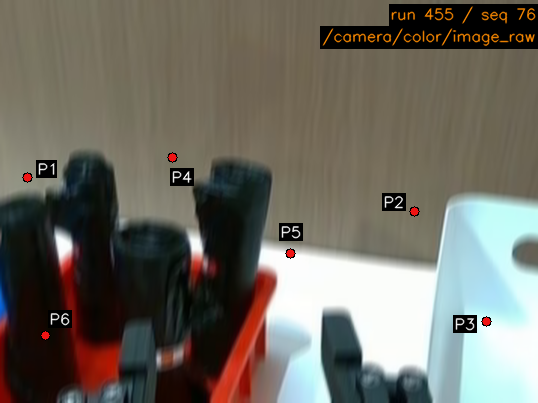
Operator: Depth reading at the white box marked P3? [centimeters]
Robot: Depth: 54.2 centimetres.
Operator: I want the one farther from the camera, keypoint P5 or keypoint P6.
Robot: Keypoint P5 is farther.
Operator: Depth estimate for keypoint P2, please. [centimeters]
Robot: Close to 60.9 centimetres.
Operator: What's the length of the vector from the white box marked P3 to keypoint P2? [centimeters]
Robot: 12.4 centimetres or so.
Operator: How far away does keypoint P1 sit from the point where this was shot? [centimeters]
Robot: Close to 70.9 centimetres.
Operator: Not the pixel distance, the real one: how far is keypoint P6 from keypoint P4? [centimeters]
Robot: Around 29.7 centimetres.
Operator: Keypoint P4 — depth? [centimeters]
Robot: The camera is 64.9 centimetres from keypoint P4.
